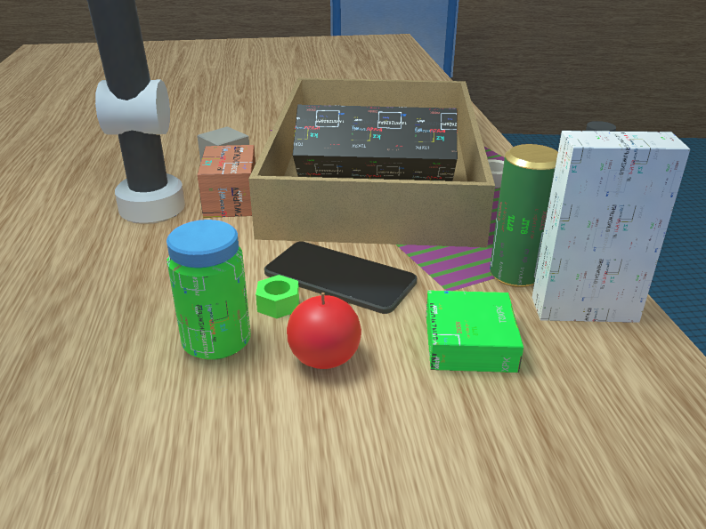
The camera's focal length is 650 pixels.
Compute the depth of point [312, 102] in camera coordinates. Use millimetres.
1026

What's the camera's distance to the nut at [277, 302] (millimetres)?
597

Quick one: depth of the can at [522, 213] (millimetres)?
605

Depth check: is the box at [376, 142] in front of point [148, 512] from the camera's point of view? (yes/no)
no

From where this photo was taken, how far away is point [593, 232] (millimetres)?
553

